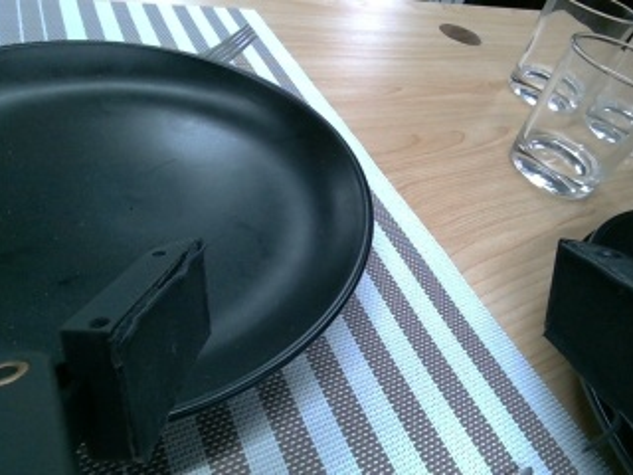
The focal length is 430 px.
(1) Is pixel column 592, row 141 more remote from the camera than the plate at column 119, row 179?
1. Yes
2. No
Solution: 1
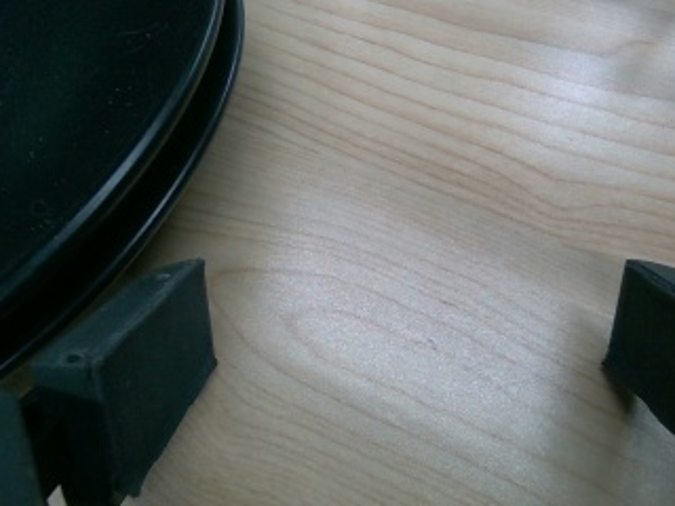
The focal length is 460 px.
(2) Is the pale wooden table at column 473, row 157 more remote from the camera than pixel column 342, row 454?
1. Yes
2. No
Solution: 1
